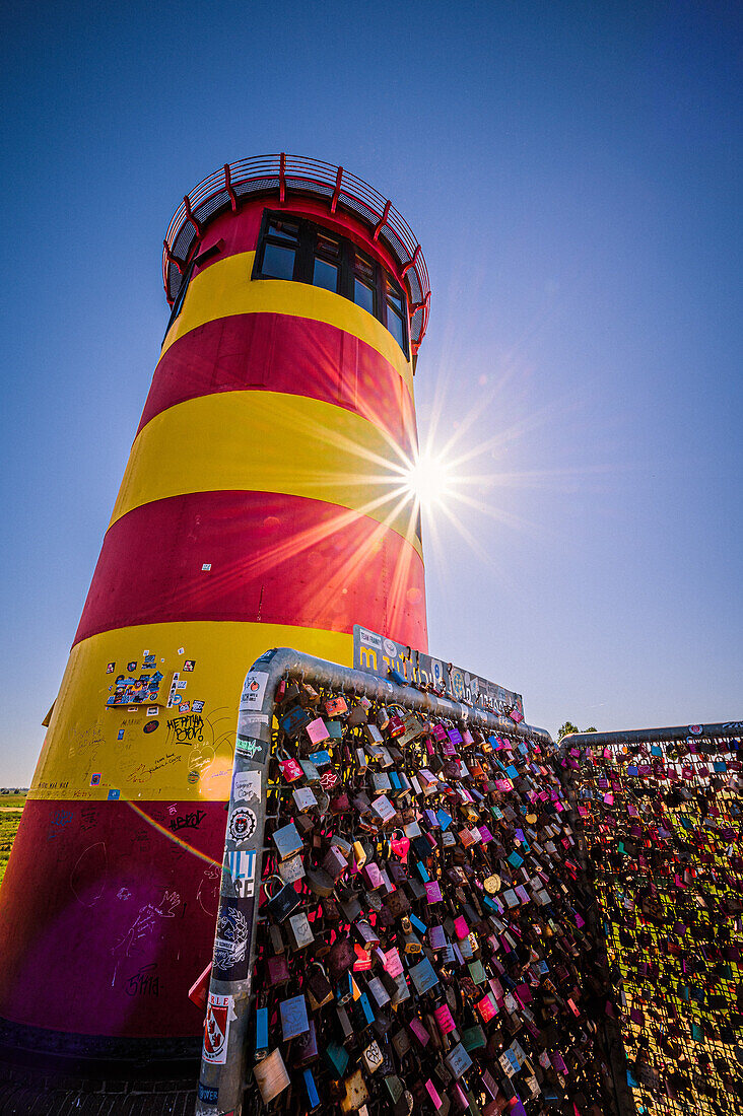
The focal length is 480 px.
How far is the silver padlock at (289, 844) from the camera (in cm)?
141.1
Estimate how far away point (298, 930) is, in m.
1.368
